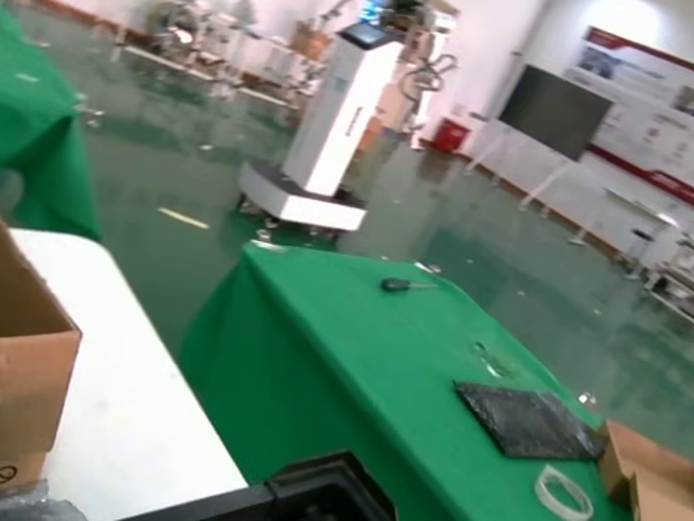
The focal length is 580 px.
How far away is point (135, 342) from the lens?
721 millimetres

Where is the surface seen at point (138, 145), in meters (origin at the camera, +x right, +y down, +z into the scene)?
(-1.276, -0.699, 3.673)

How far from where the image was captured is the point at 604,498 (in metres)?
0.893

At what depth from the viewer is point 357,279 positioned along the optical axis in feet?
4.126

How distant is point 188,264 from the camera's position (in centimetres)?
260.0

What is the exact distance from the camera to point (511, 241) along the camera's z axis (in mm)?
5801

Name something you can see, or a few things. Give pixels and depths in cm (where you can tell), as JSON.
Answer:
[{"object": "open carton", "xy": [687, 506]}, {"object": "dark mat", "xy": [524, 418], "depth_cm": 100.3}, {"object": "white ring", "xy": [564, 493]}]

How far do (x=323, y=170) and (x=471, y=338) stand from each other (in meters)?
2.176

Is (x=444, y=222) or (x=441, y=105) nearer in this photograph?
(x=444, y=222)

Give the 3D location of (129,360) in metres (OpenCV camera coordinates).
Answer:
(-0.254, 0.118, 0.686)

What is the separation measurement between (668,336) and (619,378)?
1.920 metres

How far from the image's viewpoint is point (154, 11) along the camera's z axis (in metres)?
6.019

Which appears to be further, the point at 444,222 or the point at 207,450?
the point at 444,222

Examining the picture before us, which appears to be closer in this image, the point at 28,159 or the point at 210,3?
the point at 28,159

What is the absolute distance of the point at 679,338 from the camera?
5.409 m

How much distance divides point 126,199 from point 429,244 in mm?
2333

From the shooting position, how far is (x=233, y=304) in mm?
1143

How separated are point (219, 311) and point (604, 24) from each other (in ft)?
26.750
